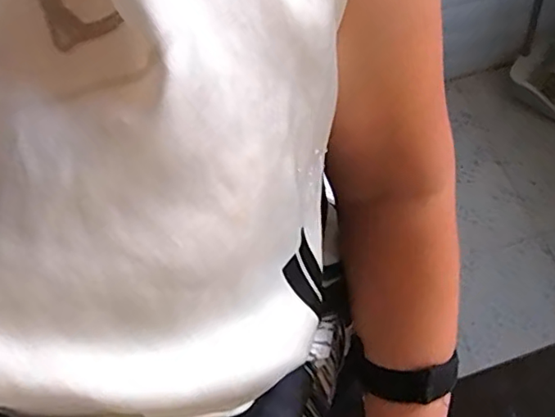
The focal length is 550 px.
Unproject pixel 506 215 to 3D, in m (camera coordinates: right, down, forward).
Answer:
(0.594, 0.019, 1.334)

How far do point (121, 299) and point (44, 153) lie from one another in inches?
1.62

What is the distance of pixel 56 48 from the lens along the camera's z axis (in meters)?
0.138

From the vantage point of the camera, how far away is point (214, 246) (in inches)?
6.34

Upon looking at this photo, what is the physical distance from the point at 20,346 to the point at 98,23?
7.7 cm

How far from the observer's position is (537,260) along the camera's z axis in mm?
1264

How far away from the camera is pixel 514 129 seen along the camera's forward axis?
1427mm

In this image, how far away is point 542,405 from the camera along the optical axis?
0.466m

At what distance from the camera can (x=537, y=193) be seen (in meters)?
1.347

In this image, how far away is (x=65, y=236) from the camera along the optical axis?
13.8cm

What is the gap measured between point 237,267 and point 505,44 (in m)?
1.500

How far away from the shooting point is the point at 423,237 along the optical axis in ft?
1.034

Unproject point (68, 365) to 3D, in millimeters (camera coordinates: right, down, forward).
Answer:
(-48, 37, 153)

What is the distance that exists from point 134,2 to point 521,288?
1.317m

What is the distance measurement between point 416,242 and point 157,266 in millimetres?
200

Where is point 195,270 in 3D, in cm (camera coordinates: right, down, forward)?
(-2.0, 1.6, 15.9)

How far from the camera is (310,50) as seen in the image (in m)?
0.169
